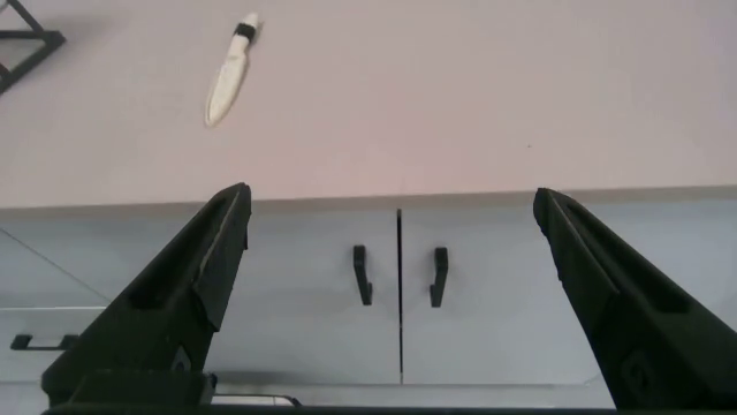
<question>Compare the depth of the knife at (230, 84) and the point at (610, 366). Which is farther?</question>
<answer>knife at (230, 84)</answer>
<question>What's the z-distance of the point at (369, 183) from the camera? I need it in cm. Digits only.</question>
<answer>30.3</answer>
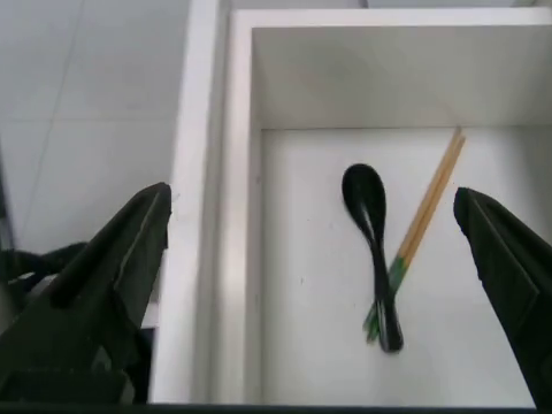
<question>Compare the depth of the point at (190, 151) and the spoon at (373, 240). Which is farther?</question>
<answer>spoon at (373, 240)</answer>
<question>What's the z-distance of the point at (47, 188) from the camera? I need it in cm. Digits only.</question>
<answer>97.0</answer>
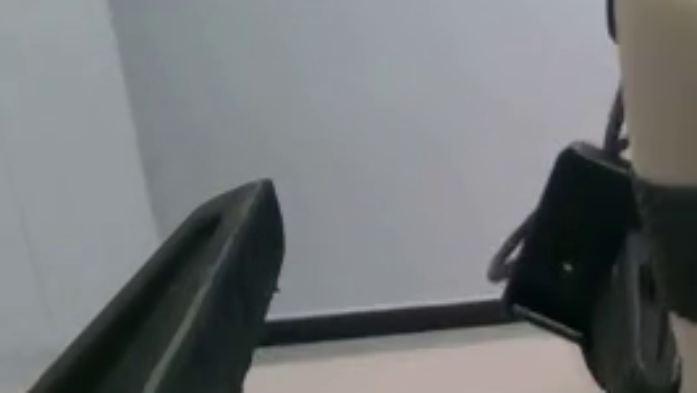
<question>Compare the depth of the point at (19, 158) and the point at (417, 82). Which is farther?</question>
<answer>point at (417, 82)</answer>
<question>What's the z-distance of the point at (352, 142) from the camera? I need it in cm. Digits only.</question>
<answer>194.6</answer>
